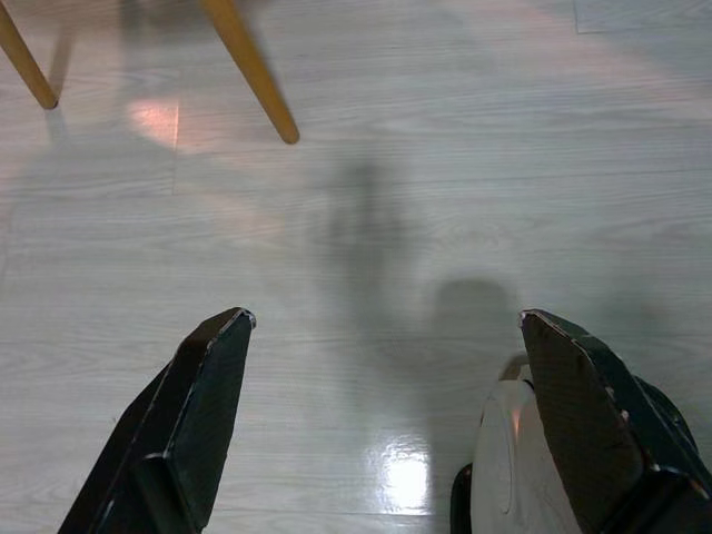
Q: Tell me the distance between the camera and the bare wooden floor at column 367, row 168.
A: approximately 0.548 meters
Q: Which one is farther, camera-wise: the spot at column 461, row 167 or the spot at column 663, row 483?
A: the spot at column 461, row 167
Q: How much distance separates the camera from the spot at column 19, row 502?
A: approximately 0.532 meters
Q: How much distance separates the camera from the spot at column 629, row 236?
A: approximately 0.502 meters
Q: Guess how far the spot at column 306, row 236 is from the lens.
A: approximately 0.550 meters
